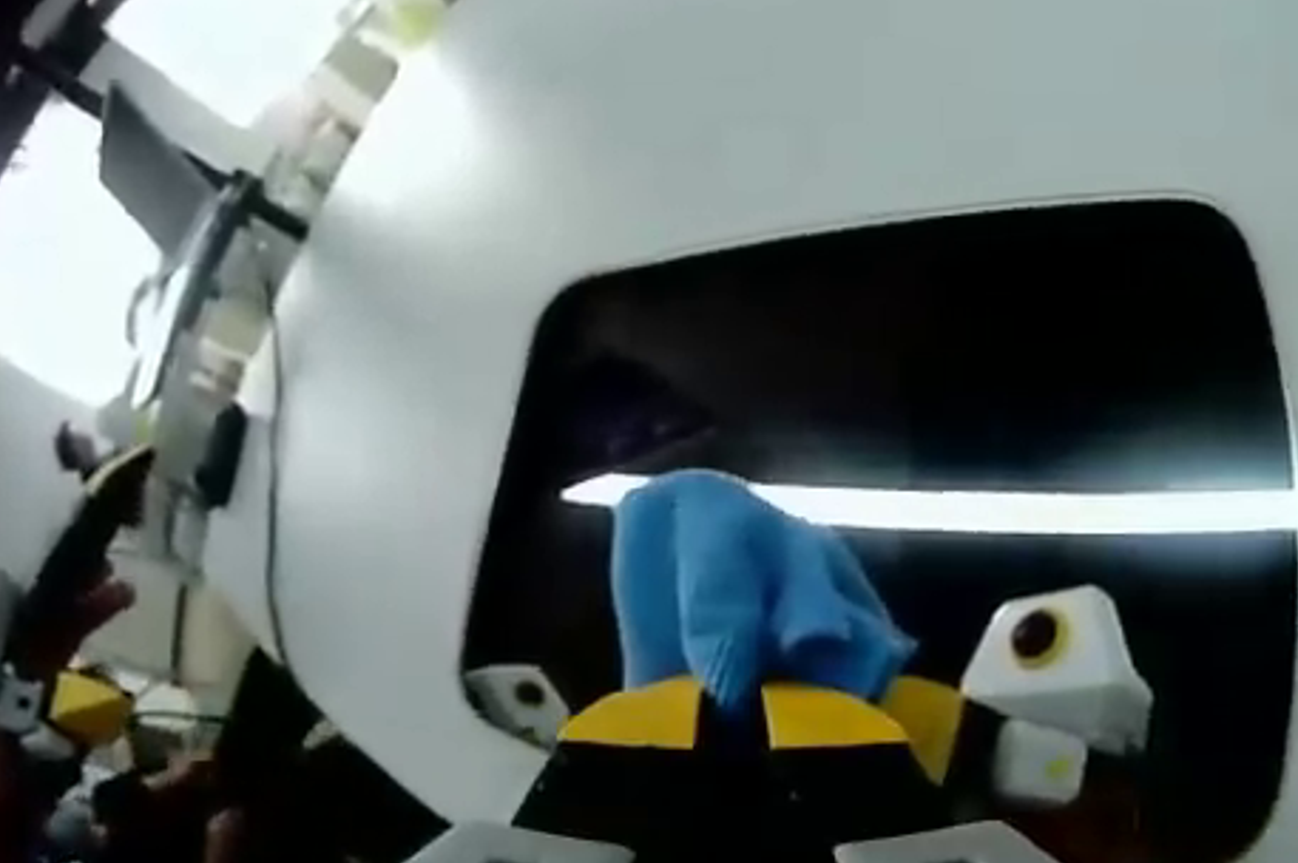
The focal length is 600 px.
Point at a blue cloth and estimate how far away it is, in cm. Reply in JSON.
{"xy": [737, 594], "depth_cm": 10.7}
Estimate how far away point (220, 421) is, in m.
0.44
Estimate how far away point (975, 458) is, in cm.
12.1
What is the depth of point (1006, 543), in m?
0.11
